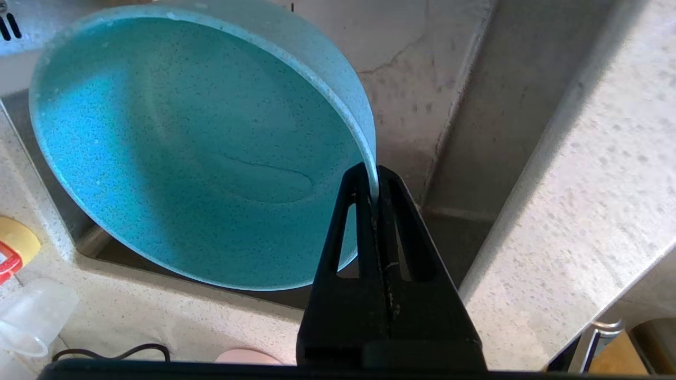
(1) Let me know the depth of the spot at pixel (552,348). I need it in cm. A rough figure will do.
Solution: 30 cm
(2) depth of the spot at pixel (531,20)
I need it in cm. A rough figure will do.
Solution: 27 cm
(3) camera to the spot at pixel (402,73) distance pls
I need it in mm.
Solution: 404 mm
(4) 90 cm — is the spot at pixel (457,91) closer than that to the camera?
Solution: yes
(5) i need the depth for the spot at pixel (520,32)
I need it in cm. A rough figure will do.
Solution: 28 cm
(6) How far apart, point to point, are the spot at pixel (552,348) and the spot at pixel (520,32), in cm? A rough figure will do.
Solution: 27 cm
